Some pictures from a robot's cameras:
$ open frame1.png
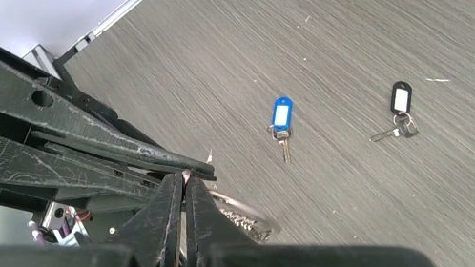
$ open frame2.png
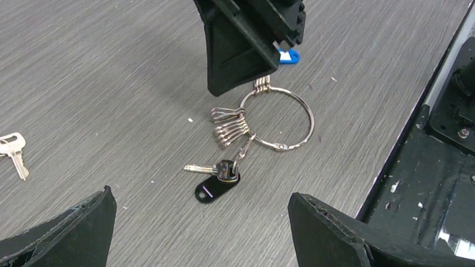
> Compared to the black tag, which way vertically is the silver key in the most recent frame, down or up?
up
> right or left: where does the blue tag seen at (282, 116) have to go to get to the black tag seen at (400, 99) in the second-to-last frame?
right
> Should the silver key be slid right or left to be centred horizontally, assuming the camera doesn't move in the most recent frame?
right
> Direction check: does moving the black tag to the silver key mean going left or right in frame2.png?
left
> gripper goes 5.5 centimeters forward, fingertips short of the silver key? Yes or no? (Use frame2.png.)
Yes
